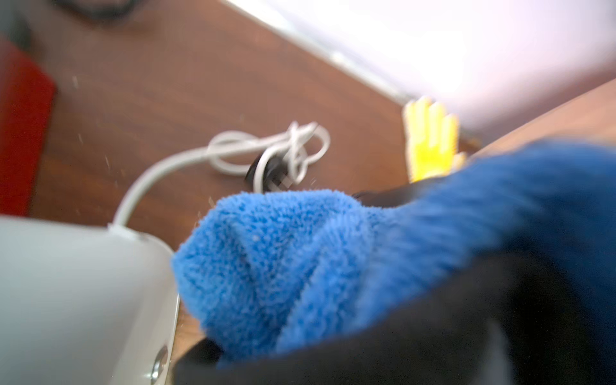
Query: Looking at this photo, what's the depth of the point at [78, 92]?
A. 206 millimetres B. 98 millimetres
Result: A. 206 millimetres
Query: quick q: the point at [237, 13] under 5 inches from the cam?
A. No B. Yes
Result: A. No
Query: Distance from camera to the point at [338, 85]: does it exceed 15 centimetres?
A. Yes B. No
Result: A. Yes
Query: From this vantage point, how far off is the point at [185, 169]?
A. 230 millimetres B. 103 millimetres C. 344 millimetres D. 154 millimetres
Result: A. 230 millimetres
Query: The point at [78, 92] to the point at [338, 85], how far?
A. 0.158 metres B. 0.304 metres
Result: B. 0.304 metres
